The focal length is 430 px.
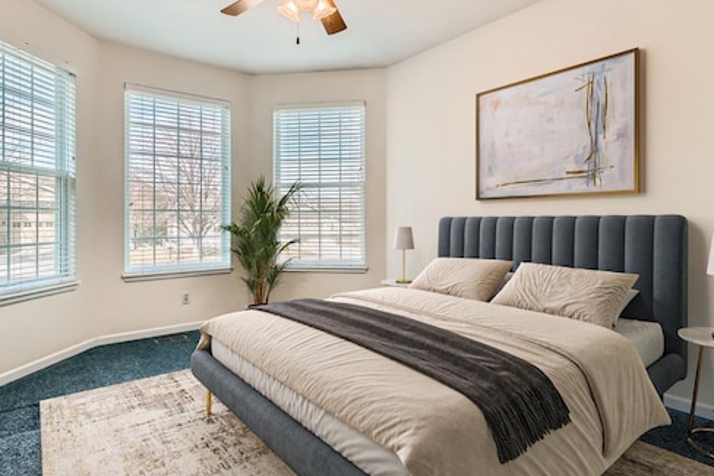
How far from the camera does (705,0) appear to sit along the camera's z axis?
2.57 meters

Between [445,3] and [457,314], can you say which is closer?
[457,314]

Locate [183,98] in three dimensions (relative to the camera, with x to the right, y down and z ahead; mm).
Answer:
(-1803, -1441, 4212)

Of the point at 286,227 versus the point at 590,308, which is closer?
the point at 590,308

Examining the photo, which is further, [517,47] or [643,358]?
[517,47]

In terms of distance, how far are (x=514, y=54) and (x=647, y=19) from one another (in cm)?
90

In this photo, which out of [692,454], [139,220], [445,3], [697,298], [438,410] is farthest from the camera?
[139,220]

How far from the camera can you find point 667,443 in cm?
244

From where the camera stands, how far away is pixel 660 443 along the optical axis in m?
2.44

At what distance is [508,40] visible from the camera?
351cm

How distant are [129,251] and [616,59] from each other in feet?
14.0

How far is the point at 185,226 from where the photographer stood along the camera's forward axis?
14.1 feet

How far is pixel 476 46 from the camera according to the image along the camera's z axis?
3.74 m

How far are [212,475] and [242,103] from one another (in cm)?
381

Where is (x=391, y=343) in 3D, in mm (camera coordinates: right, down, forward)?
(147, 473, 1965)

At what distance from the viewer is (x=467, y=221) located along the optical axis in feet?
12.4

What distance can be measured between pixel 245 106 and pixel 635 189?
3.74m

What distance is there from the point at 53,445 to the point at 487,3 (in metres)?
4.03

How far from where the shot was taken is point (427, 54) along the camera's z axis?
416 cm

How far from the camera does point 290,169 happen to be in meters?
4.73

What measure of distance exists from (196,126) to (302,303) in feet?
8.70

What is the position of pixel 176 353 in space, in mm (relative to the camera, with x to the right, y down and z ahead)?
(-1603, 1015, 3673)

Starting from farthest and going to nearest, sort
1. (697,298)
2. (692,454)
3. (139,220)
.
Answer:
(139,220) > (697,298) > (692,454)
